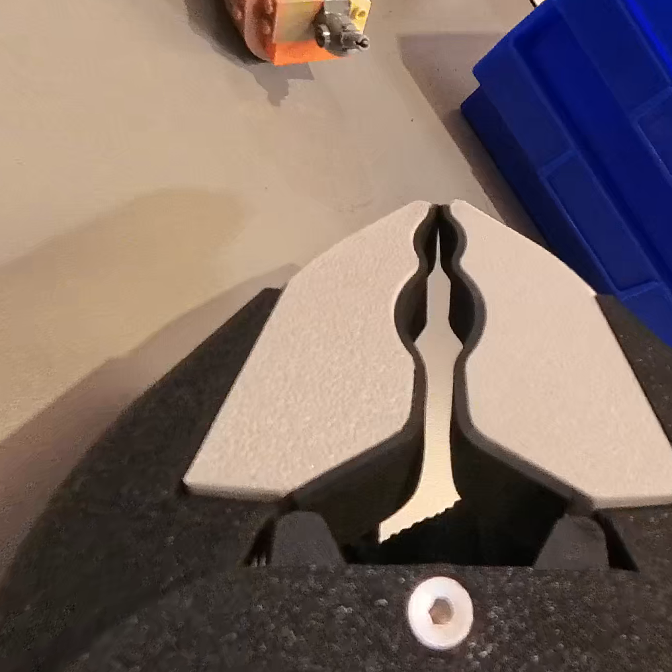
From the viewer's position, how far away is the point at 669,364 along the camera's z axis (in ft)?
0.249

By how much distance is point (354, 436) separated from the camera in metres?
0.075

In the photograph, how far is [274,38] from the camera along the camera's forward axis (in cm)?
17.3

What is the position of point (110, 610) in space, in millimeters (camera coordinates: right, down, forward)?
(-21, 26, 64)

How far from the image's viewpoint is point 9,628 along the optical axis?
0.064 m

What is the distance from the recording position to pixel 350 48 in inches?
6.48

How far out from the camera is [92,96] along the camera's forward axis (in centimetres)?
15.0

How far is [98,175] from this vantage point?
0.145m

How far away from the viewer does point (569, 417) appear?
7.2 centimetres

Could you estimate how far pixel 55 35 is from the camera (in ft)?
0.492
